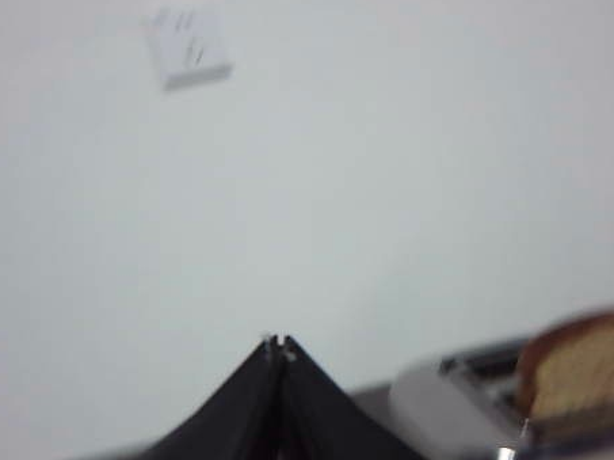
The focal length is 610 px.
Tell me the distance from the camera to the spot at pixel column 29, row 160.
[A] 1301 millimetres [B] 722 millimetres
B

Tell me the distance from the camera to the spot at pixel column 194, row 360.
[A] 794 millimetres [B] 1589 millimetres
A

Tell me the distance from the camera to the spot at pixel column 248, row 384.
[A] 265 millimetres [B] 106 millimetres [C] 168 millimetres [D] 418 millimetres
B

Tell me the distance from the camera to the spot at pixel column 437, row 59.
[A] 798 millimetres [B] 110 millimetres [C] 412 millimetres [D] 213 millimetres
A

Tell me the distance from the camera to the spot at pixel column 471, row 132.
[A] 1410 millimetres [B] 821 millimetres
B

Tell me the distance from the camera to the spot at pixel column 58, row 217.
[A] 394 millimetres [B] 1383 millimetres [C] 210 millimetres [D] 738 millimetres
D

